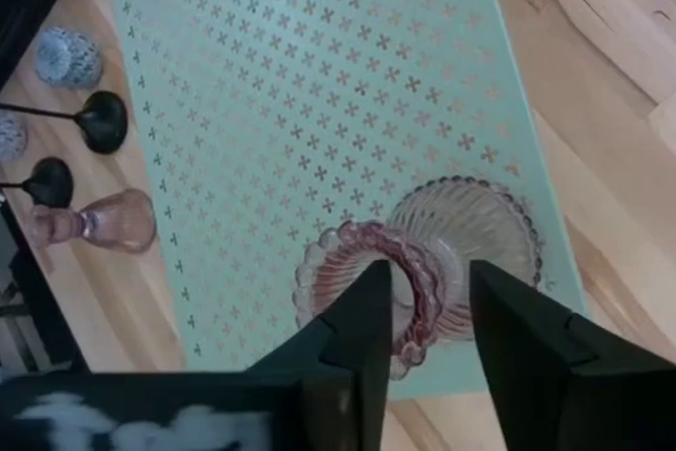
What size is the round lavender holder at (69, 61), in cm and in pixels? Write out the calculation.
Physical span ≈ 5.6 cm
Edge pixels: (67, 87), (71, 31)
Apparent span = √((71 − 67)² + (87 − 31)²) = 56 px
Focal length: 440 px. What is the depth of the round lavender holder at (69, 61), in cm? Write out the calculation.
Distance from the camera = focal length × physical span / apparent span = 440 × 5.6 / 56 = 44.0 cm
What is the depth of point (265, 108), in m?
0.222
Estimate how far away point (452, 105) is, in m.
0.185
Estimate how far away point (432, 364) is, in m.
0.190
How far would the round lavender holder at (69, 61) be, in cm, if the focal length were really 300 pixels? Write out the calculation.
Distance from the camera = focal length × physical span / apparent span = 300 × 5.6 / 56 = 30.0 cm
